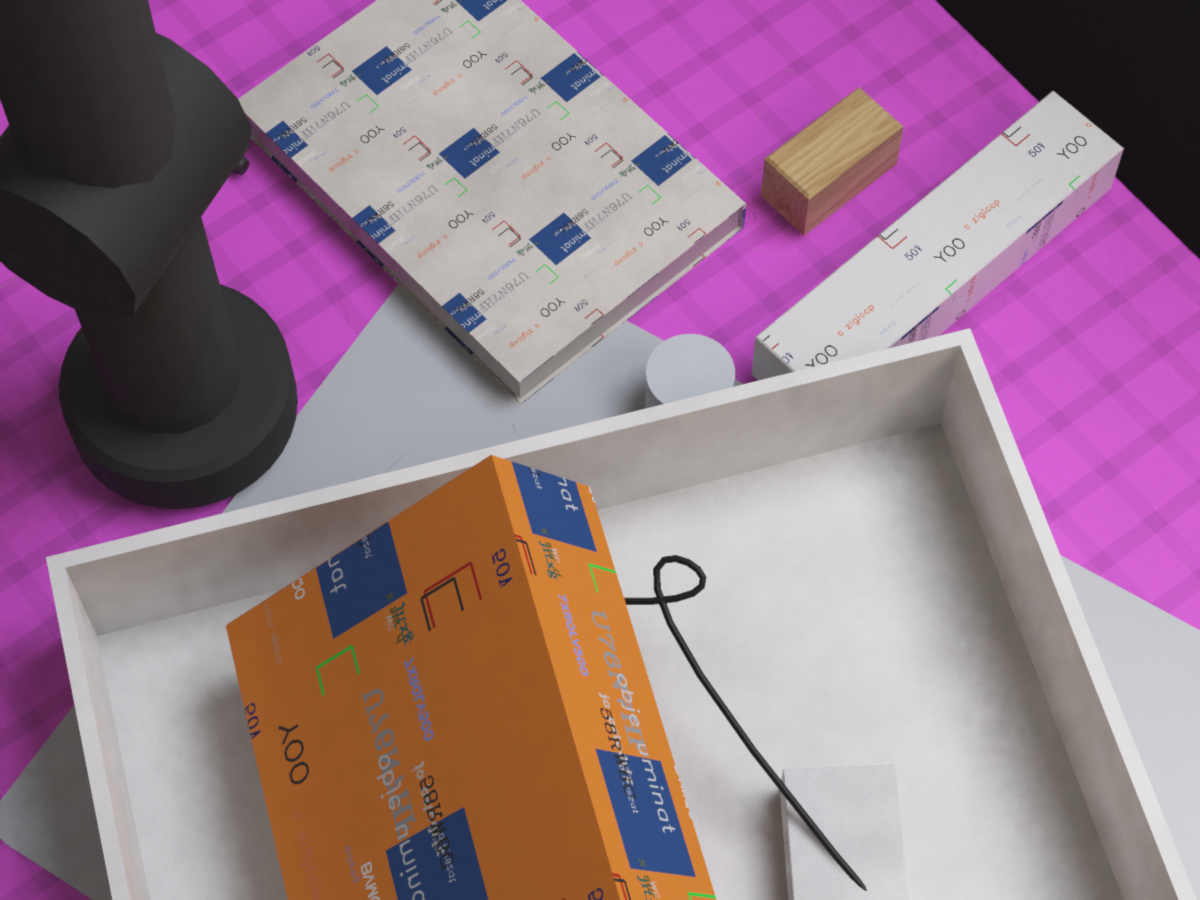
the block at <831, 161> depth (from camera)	1164 millimetres.
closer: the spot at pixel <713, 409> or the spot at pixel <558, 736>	The spot at pixel <558, 736>.
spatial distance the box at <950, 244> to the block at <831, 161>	70 millimetres.
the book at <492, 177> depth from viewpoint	1175 millimetres.
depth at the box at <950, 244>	1140 millimetres.
